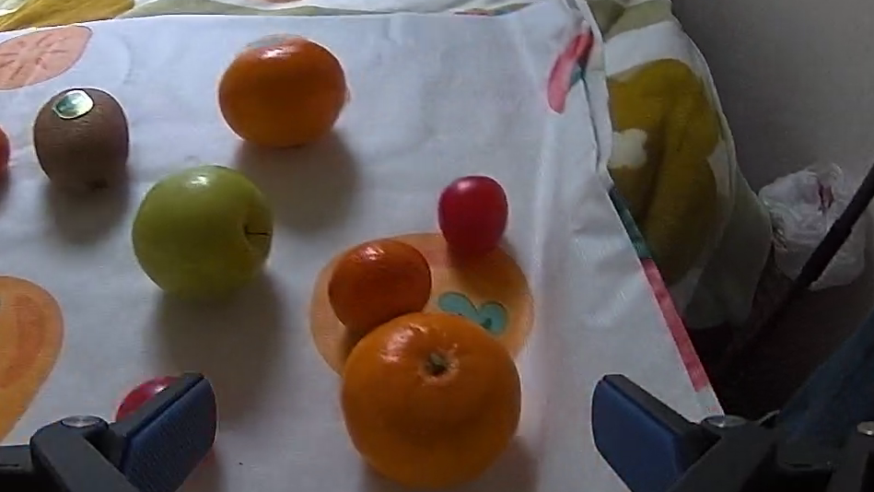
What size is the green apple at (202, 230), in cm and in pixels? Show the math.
Actual span ≈ 5.0 cm
Edge pixels: (187, 169), (219, 296)
Apparent span = sqrt((219 - 187)^2 + (296 - 169)^2) = 131 px
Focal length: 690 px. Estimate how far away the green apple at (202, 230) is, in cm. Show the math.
Depth = focal length * actual span / apparent span = 690 * 5.0 / 131 = 26.3 cm
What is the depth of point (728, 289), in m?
0.692
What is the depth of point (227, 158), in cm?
33.7
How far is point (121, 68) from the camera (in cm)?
39.5
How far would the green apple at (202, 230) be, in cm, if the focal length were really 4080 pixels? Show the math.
Depth = focal length * actual span / apparent span = 4080 * 5.0 / 131 = 155.7 cm
